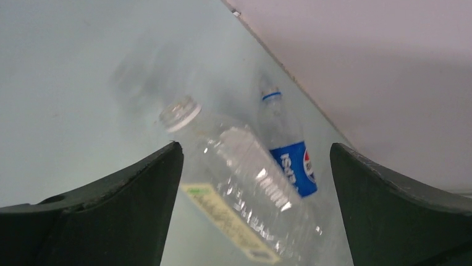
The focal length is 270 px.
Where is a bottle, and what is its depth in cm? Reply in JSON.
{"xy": [236, 185], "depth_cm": 26.2}
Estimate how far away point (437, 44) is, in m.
0.411
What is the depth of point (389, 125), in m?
0.597
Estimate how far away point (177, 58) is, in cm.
31.8
